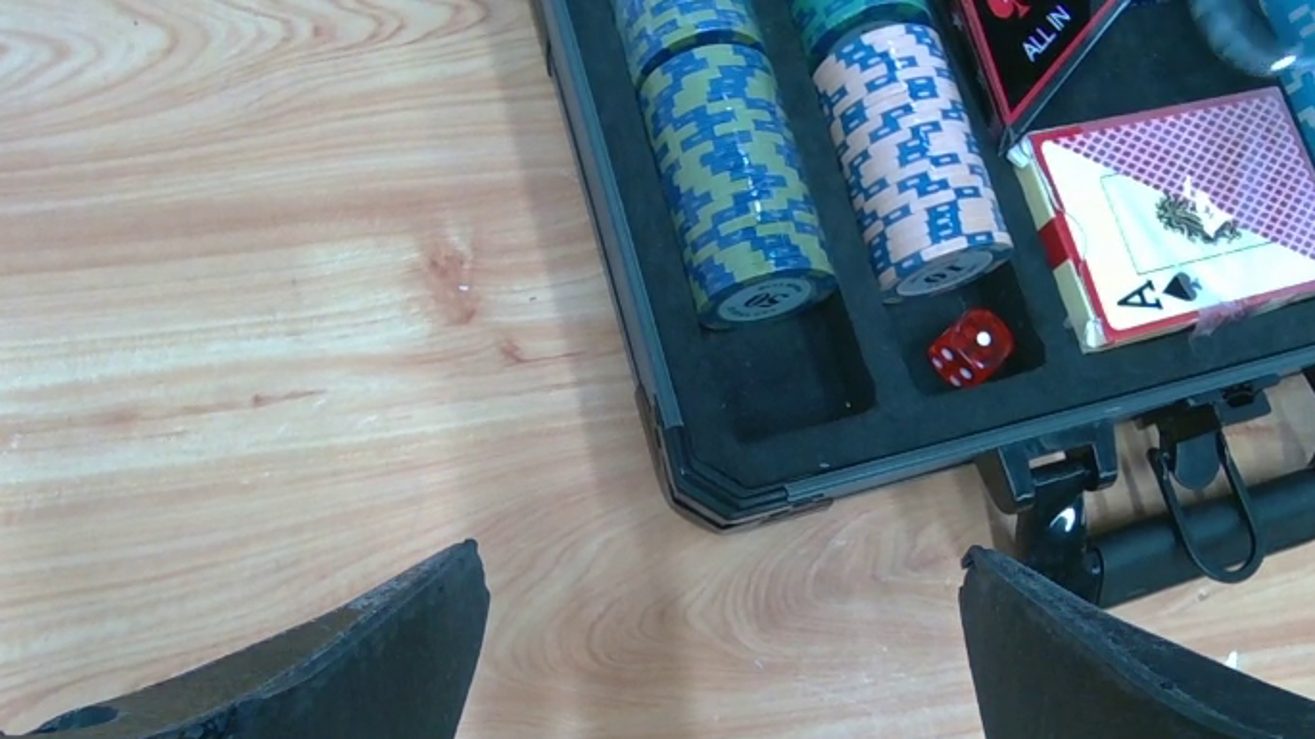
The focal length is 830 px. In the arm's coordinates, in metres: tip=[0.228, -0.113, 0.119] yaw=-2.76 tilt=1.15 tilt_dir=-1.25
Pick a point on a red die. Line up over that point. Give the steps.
Red die: pixel (972, 350)
Spot straight below the gripper: (675, 613)
Gap right in the image ≈ 0.078 m
Gap up in the image ≈ 0.072 m
Image right, in the arm's axes = (cos(yaw), sin(yaw)) = (cos(-2.76), sin(-2.76)) = (-0.928, -0.372)
Image up, in the arm's axes = (-sin(yaw), cos(yaw)) = (0.372, -0.928)
Move = gap right × image right + gap up × image up = 0.078 × (-0.928, -0.372) + 0.072 × (0.372, -0.928) = (-0.046, -0.096) m
Target = tip + move = (0.228, -0.113) + (-0.046, -0.096) = (0.182, -0.209) m
Length of the move = √((-0.046)² + (-0.096)²) = 0.106 m
Lined up to begin with (within 0.02 m)? 0.106 ≥ 0.02, so no
